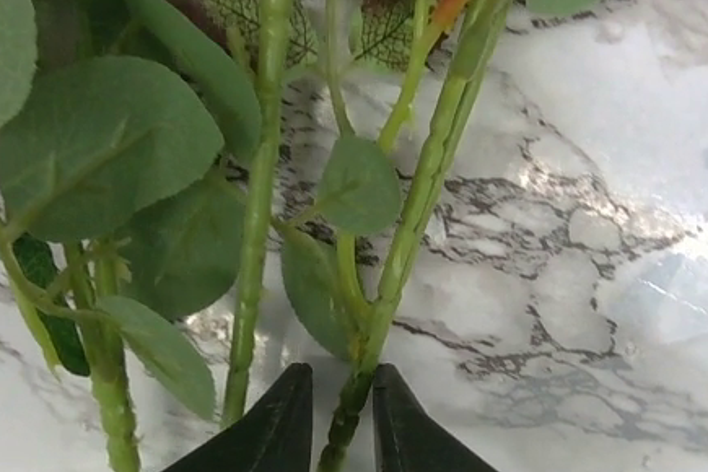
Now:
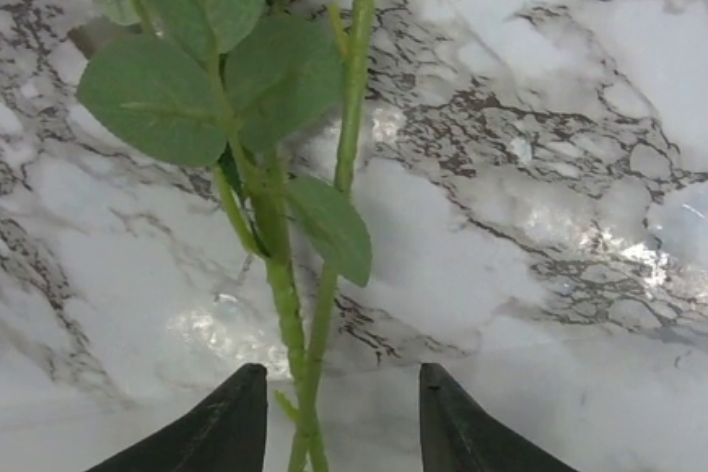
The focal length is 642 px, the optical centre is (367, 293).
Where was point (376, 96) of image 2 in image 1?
[245, 176]
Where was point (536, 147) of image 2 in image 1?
[450, 223]
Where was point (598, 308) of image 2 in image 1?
[544, 407]
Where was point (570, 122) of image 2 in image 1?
[490, 189]
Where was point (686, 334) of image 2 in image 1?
[653, 429]
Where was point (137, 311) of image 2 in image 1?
out of view
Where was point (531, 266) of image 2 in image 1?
[459, 364]
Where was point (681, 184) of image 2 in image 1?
[634, 254]
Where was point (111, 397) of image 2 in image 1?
out of view
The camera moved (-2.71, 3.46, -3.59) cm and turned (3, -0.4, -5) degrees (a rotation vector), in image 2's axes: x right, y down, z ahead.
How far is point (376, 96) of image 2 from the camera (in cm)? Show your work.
In image 1: (245, 176)
Lens distortion: small
Corrected for the turn = (245, 176) rotated by (-3, 0.4, 5) degrees = (260, 201)
Parallax in x = 260 - 376 = -116 px
Pixels from centre = 260 - 367 = -107 px
Depth = (focal length * move right - pixels from centre * move ahead) / parallax = (642 * (-2.71) - (-107) * (-3.59)) / (-116) = (-1739.82 - 384.13) / (-116) = -2123.95 / (-116) = 18.3 cm
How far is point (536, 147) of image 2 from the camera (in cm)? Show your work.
In image 1: (450, 223)
Lens distortion: small
Corrected for the turn = (450, 223) rotated by (-3, 0.4, 5) degrees = (459, 264)
Parallax in y = 264 - 147 = 117 px
Pixels from centre = 264 - 293 = -29 px
Depth = (focal length * move down - pixels from centre * move ahead) / parallax = (642 * 3.46 - (-29) * (-3.59)) / 117 = (2221.32 - 104.11) / 117 = 2117.21 / 117 = 18.1 cm
